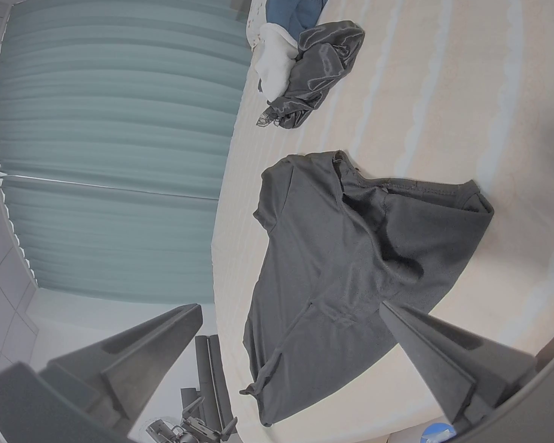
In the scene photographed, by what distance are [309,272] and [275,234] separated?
13.8 cm

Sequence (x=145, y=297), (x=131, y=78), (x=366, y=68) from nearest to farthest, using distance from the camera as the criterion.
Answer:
(x=366, y=68), (x=131, y=78), (x=145, y=297)

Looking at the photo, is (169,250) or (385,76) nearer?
(385,76)

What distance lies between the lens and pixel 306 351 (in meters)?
0.28

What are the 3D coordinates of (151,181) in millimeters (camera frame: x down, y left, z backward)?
(-337, 1109, -1528)

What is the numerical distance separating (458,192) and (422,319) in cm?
10.8

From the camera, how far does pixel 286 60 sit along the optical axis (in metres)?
0.30

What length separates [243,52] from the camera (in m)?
1.21

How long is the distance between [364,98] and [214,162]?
1605 millimetres

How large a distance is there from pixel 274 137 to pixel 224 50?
1.34 meters

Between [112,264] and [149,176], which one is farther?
[112,264]

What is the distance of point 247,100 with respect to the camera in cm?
90.7

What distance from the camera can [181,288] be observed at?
90.99 inches

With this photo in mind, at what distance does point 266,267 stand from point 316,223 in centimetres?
21.0

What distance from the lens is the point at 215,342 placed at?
217.1cm

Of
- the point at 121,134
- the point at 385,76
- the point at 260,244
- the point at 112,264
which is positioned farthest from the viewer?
the point at 112,264

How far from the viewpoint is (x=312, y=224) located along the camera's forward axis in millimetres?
291

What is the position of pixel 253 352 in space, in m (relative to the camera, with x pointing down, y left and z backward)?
(0.358, 0.065, -0.478)

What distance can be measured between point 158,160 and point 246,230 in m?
1.33

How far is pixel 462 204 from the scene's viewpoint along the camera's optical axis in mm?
106

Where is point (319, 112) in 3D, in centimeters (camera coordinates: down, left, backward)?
(-18.7, -7.2, -30.2)

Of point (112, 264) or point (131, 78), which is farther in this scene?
point (112, 264)

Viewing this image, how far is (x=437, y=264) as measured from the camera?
122 mm
